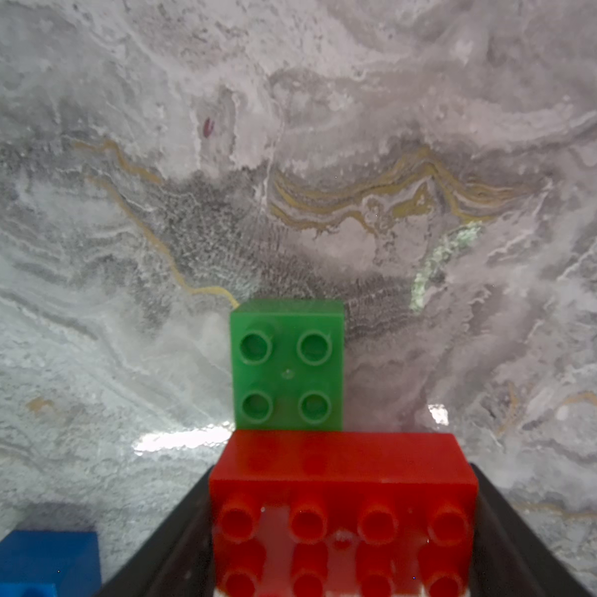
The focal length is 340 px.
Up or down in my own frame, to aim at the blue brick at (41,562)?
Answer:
Down
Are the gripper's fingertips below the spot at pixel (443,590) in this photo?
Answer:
No
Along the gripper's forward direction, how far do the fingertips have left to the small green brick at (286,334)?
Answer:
Approximately 1.4 cm
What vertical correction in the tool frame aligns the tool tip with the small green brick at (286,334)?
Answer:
3.8 cm up
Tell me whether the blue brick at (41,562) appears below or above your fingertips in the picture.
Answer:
Below
